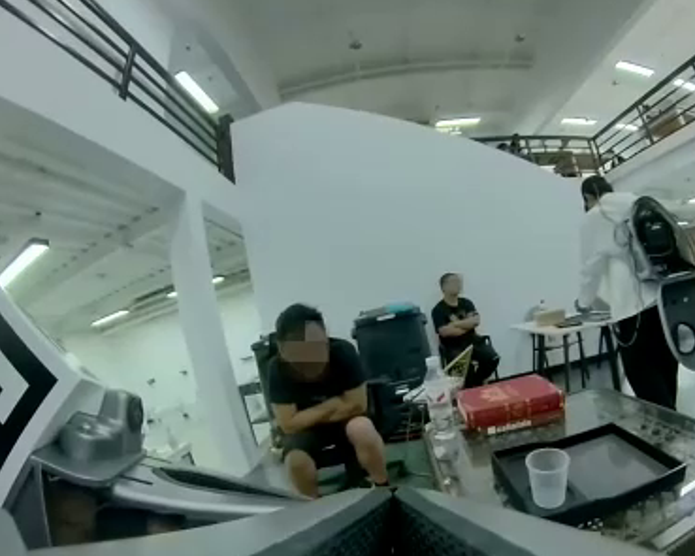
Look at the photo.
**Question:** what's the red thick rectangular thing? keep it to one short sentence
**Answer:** it looks like a thick red book or a book-shaped box.

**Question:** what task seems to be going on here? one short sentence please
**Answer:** no clear task is visible, but the gripper may be about to handle the things on the table.

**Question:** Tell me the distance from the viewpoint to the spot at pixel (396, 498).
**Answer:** 7.8 cm

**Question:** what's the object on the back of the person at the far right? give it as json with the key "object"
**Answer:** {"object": "black backpack"}

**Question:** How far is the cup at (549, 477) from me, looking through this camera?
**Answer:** 27.4 cm

